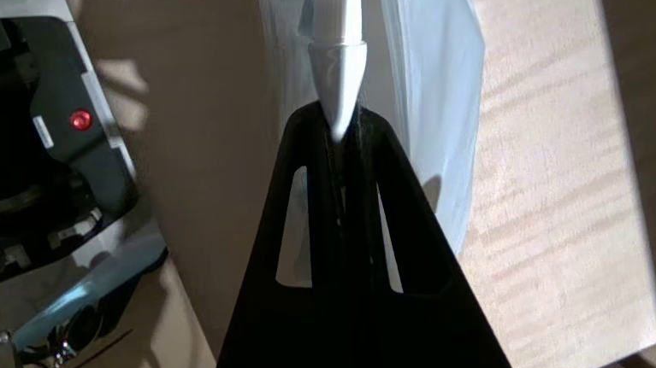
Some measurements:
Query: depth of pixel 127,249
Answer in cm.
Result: 74.3
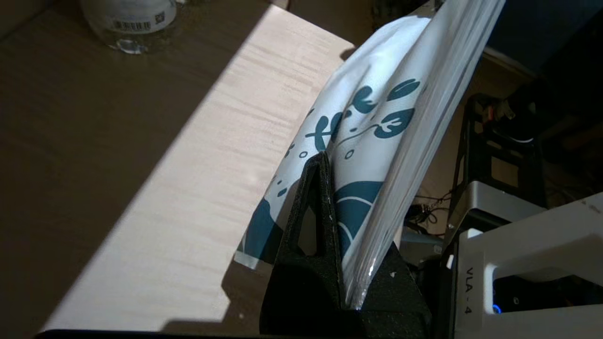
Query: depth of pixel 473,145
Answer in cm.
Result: 54.3
